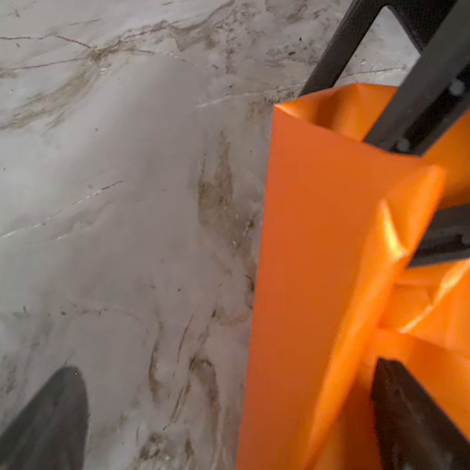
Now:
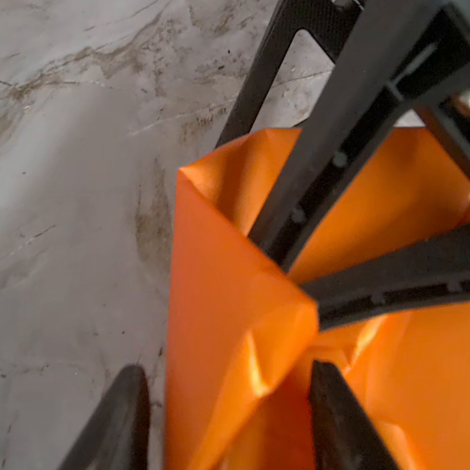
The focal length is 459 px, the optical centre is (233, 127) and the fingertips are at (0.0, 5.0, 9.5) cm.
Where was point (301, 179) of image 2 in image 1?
[415, 105]
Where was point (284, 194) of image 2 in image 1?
[395, 119]
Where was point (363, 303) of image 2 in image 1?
[454, 244]
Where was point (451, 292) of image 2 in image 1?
out of view
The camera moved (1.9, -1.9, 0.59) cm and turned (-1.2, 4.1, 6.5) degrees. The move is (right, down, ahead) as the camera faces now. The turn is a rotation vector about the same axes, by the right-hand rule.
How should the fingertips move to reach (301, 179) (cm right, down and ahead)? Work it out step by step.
Same point in image 1: (415, 105)
Lens distortion: small
Corrected for the turn = (415, 105) rotated by (1.2, -4.1, -6.5) degrees = (374, 78)
Disparity in y = 78 − 179 = -101 px
Pixels from centre = 78 − 127 = -49 px
Depth = (focal length × move down − pixels from centre × move ahead) / disparity = (459 × (-1.9) − (-49) × 0.59) / (-101) = (-872.1 − (-28.91)) / (-101) = -843.19 / (-101) = 8.3 cm
Right of the camera = (x − centre x) × depth / focal length = (301 − 233) × 8.3 / 459 = 1.2 cm
Down from the camera = (y − centre y) × depth / focal length = (179 − 127) × 8.3 / 459 = 0.9 cm
Offset = (right, down, depth) − fingertips = (1.2, 0.9, 8.3) − (0.0, 5.0, 9.5) = (1.2, -4.1, -1.2) cm
Between the fingers? no
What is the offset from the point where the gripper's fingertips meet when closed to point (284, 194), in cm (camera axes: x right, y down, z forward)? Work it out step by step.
Same point in image 1: (395, 119)
Lens distortion: small
Corrected for the turn = (395, 119) rotated by (1.2, -4.1, -6.5) degrees = (357, 94)
Disparity in y = 94 − 194 = -100 px
Pixels from centre = 94 − 127 = -33 px
Depth = (focal length × move down − pixels from centre × move ahead) / disparity = (459 × (-1.9) − (-33) × 0.59) / (-100) = (-872.1 − (-19.47)) / (-100) = -852.63 / (-100) = 8.5 cm
Right of the camera = (x − centre x) × depth / focal length = (284 − 233) × 8.5 / 459 = 0.9 cm
Down from the camera = (y − centre y) × depth / focal length = (194 − 127) × 8.5 / 459 = 1.2 cm
Offset = (right, down, depth) − fingertips = (0.9, 1.2, 8.5) − (0.0, 5.0, 9.5) = (0.9, -3.8, -1.0) cm
Between the fingers? no
